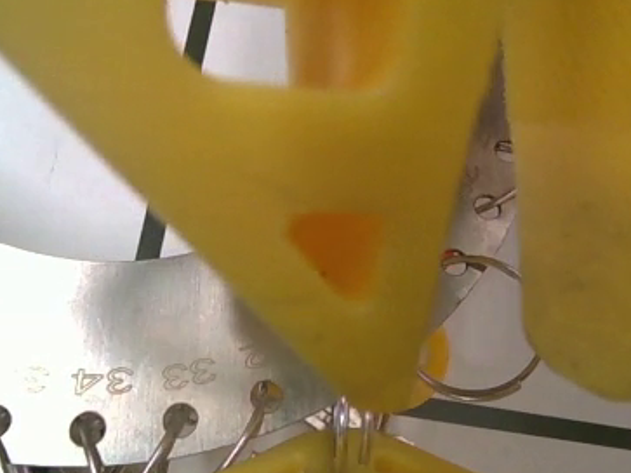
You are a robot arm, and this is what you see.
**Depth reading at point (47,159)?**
Depth: 0.121 m.

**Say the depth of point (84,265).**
0.101 m from the camera.

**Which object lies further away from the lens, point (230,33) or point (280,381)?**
Looks like point (230,33).

